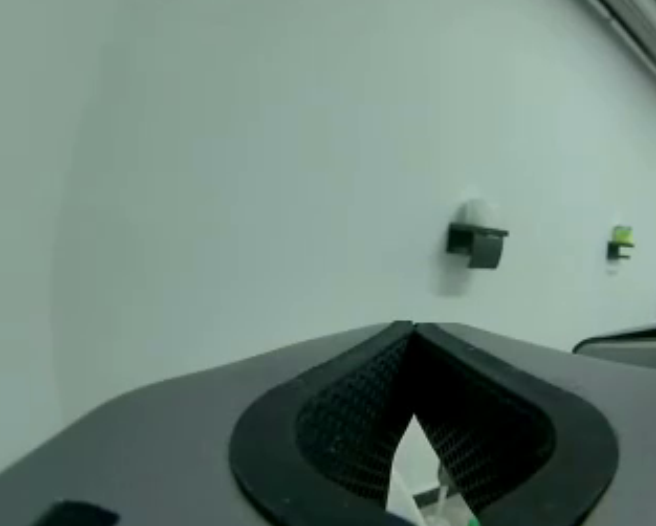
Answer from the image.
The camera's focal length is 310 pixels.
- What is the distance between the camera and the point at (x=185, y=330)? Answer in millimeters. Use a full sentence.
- In this image, the depth of the point at (x=185, y=330) is roughly 798 mm.
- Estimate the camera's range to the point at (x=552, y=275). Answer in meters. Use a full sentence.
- The range from the camera to the point at (x=552, y=275) is 1.177 m.
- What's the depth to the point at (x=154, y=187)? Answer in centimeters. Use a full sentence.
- From where the picture was taken, the point at (x=154, y=187) is about 71.4 cm away.
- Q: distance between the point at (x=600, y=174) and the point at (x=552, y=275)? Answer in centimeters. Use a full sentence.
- Between the point at (x=600, y=174) and the point at (x=552, y=275), the distance is 66.4 cm.
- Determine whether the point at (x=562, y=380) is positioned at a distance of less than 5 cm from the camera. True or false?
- false
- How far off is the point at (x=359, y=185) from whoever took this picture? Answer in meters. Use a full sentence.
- Relative to the camera, the point at (x=359, y=185) sits at a depth of 0.853 m.
